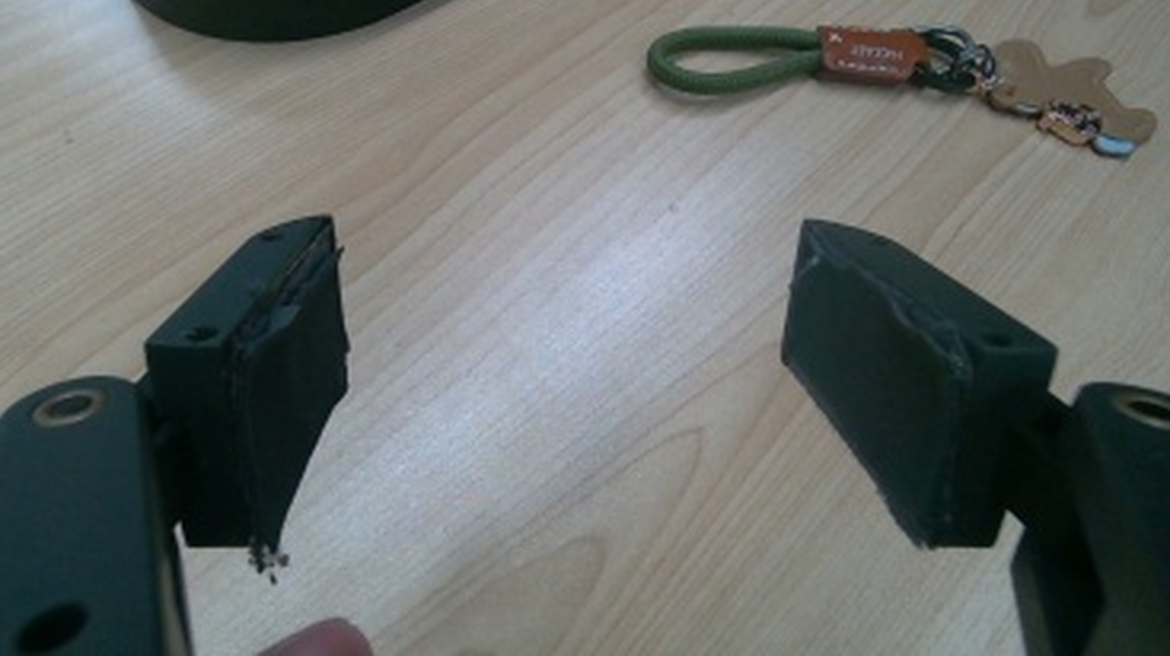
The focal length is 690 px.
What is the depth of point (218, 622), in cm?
15.7
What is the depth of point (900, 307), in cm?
8.2
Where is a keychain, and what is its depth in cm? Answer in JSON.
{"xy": [929, 58], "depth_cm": 24.6}
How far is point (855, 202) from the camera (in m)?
0.22
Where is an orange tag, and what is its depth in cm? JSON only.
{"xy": [871, 55], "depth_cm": 24.4}
